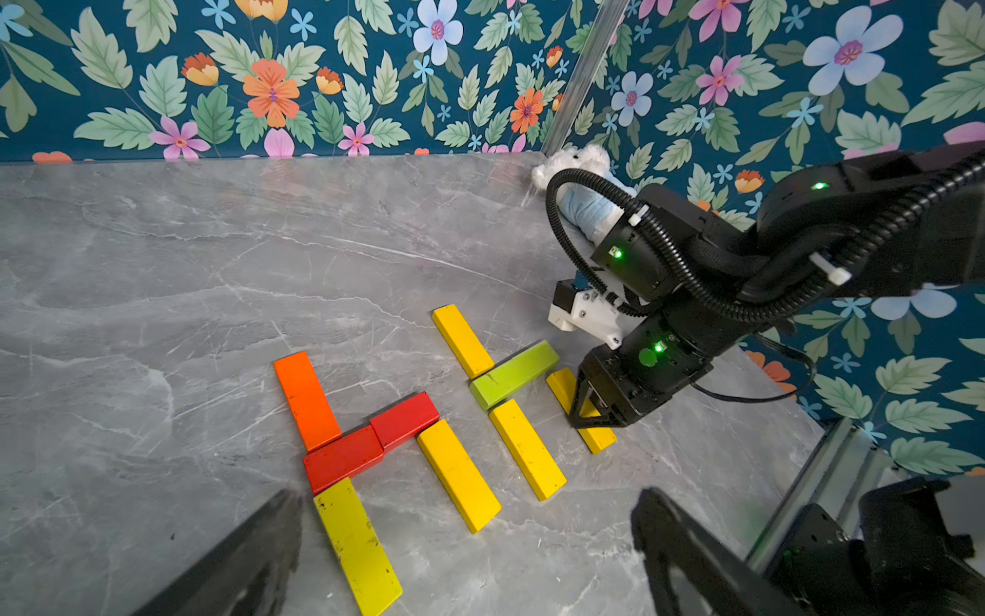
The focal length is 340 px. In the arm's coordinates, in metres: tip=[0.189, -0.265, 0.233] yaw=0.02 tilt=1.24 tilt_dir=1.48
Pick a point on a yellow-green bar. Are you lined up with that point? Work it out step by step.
Yellow-green bar: pixel (355, 543)
Where the gripper would land if lowered vertically: (387, 598)
Error right in the image ≈ -0.028 m
Error up in the image ≈ 0.030 m
Image right, in the arm's axes = (cos(yaw), sin(yaw)) = (cos(0.02), sin(0.02)) = (1.000, 0.020)
Image up, in the arm's axes = (-sin(yaw), cos(yaw)) = (-0.020, 1.000)
Move = error right × image right + error up × image up = -0.028 × (1.000, 0.020) + 0.030 × (-0.020, 1.000) = (-0.029, 0.029) m
New position = tip + move = (0.189, -0.265) + (-0.029, 0.029) = (0.160, -0.236) m
Length of the move = √((-0.029)² + 0.029²) = 0.041 m
Lined up (within 0.02 m)? 0.041 ≥ 0.02, so no
